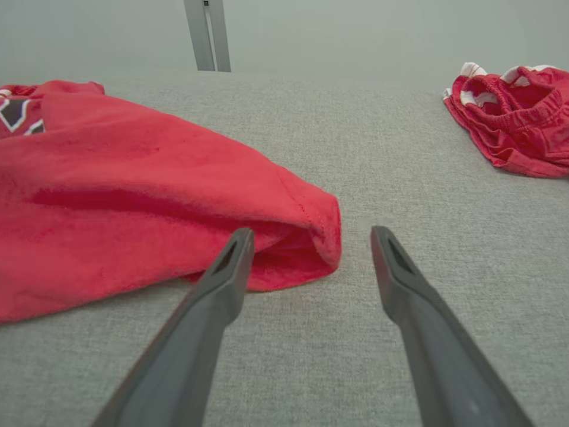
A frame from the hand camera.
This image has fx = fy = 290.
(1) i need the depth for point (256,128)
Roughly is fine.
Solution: 263 mm
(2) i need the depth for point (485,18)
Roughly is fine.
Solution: 554 mm
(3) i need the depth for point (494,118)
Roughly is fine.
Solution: 237 mm
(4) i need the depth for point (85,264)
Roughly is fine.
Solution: 151 mm
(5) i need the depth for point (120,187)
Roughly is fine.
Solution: 147 mm
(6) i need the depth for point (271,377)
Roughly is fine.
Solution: 131 mm
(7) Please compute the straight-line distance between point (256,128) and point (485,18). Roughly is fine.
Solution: 610 mm
